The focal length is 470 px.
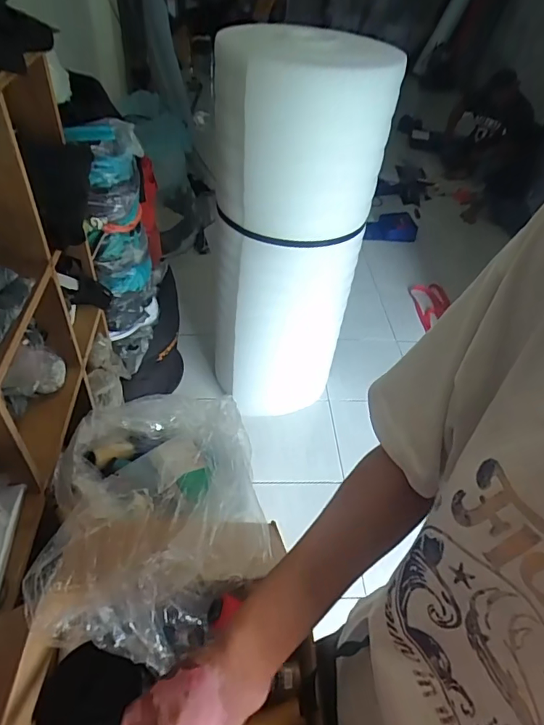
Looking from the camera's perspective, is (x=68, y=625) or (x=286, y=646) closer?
(x=286, y=646)

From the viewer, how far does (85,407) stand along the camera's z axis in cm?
114.8

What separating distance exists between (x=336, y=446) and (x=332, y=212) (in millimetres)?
871

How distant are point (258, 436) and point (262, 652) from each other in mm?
1463

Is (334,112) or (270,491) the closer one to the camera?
(334,112)

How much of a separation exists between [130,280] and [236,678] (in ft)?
4.150

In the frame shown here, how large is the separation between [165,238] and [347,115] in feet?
5.098

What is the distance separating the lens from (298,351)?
1.726 metres

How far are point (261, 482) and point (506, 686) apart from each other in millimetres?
1413

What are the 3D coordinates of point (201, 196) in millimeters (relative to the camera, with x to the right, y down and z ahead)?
(-410, -964, 2713)

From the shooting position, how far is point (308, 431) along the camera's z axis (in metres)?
1.845

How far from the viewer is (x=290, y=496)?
166.1cm

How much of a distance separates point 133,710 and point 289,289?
4.100ft

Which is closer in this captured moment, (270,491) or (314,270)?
(314,270)

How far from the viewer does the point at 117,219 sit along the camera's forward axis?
1280 millimetres

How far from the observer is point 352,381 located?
2009mm

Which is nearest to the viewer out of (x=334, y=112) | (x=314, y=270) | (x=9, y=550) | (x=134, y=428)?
(x=9, y=550)

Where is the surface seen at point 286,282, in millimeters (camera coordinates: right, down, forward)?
(44, -247, 1442)

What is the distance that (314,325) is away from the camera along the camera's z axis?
1.674 meters

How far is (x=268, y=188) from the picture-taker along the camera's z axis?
4.543ft

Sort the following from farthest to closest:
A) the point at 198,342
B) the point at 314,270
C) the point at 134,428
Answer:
the point at 198,342
the point at 314,270
the point at 134,428

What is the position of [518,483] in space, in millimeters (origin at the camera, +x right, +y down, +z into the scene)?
(134, 66, 255)

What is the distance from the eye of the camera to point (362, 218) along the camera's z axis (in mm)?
1541
